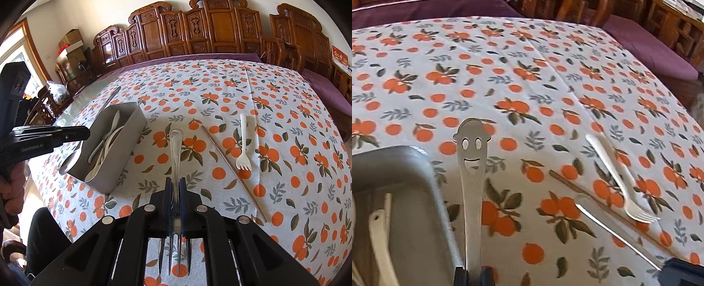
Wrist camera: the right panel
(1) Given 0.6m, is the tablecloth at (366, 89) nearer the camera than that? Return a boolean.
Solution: true
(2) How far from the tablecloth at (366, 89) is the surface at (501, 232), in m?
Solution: 0.290m
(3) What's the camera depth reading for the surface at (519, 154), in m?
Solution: 0.324m
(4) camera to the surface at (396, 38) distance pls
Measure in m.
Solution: 0.488m
